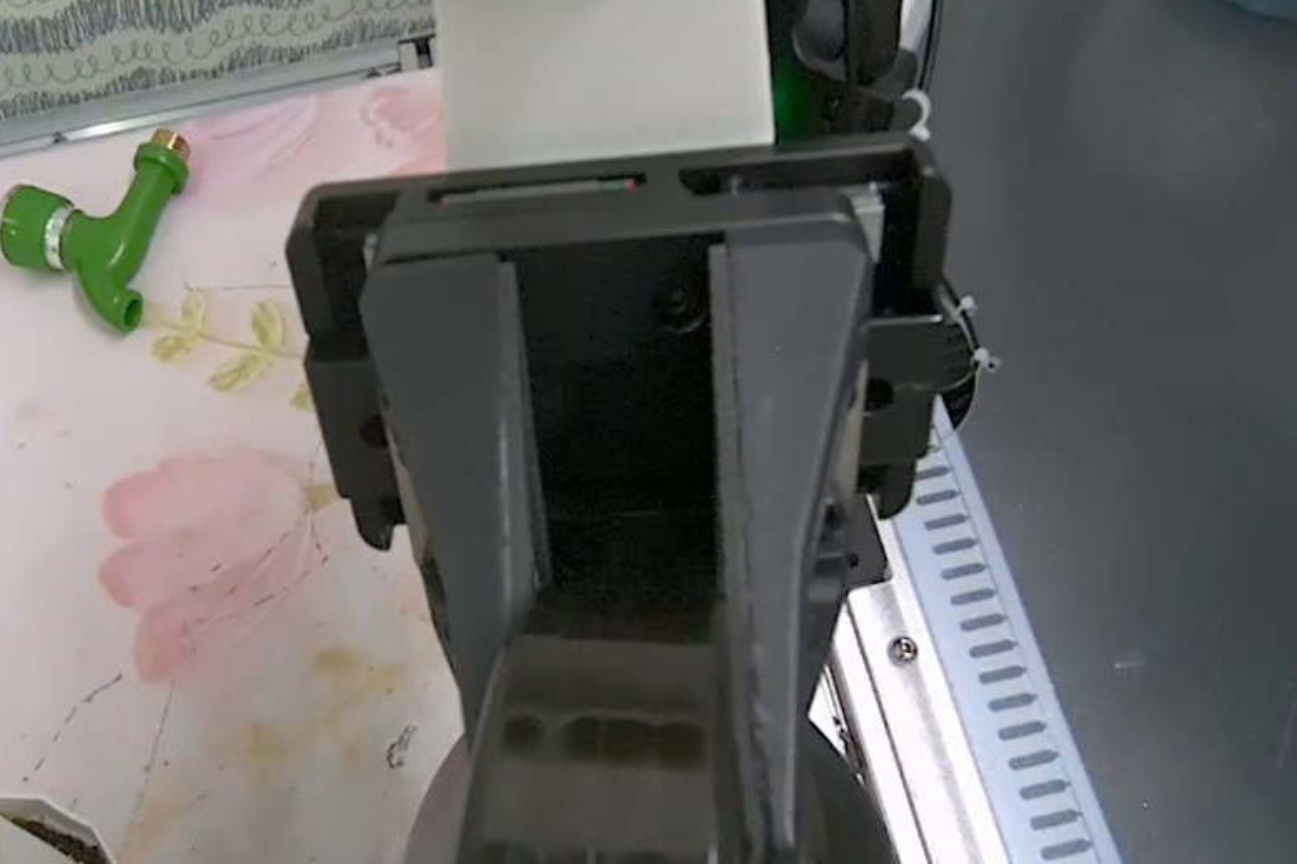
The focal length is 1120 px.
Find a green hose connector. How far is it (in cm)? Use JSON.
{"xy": [55, 235], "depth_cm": 56.0}
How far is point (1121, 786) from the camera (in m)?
0.432
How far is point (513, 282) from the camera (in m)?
0.149
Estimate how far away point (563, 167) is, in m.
0.164
